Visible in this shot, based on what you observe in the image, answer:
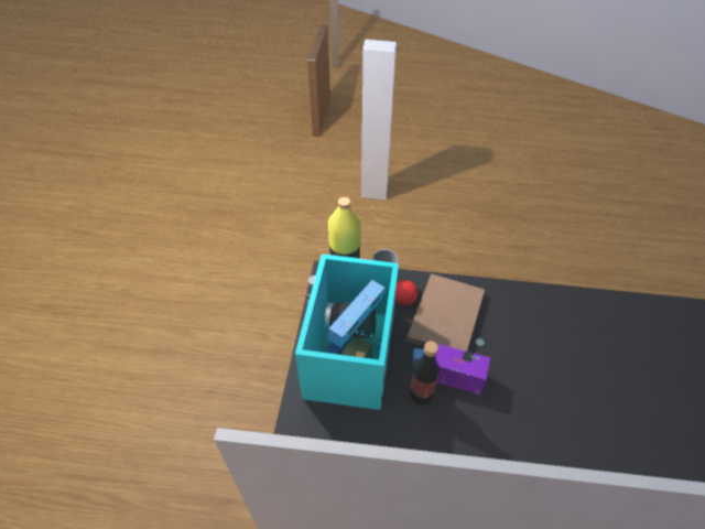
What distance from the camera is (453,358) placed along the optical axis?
4.460 feet

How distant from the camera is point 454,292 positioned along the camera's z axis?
1.566 meters

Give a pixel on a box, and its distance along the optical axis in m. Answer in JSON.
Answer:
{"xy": [446, 313], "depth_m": 1.518}

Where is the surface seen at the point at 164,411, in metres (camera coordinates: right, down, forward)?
(-0.736, 0.579, 2.159)

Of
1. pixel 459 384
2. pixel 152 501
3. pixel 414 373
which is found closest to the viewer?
pixel 414 373

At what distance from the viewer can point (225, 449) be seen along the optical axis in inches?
36.21

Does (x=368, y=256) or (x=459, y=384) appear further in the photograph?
(x=368, y=256)

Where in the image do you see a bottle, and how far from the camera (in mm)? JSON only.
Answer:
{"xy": [425, 376], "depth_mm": 1258}

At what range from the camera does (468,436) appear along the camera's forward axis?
4.302 feet

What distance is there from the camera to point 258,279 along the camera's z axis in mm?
2590

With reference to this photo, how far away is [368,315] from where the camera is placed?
4.469 ft

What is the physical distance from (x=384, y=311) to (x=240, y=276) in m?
1.244

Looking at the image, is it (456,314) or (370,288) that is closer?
(370,288)

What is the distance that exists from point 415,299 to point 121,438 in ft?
4.313

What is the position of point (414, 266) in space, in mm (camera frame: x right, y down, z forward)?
(308, 9, 2641)

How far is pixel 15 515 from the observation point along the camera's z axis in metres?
1.917

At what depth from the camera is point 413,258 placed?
2.674m

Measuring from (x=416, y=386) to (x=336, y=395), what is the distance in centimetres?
20.0

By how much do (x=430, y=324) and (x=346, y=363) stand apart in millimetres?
370
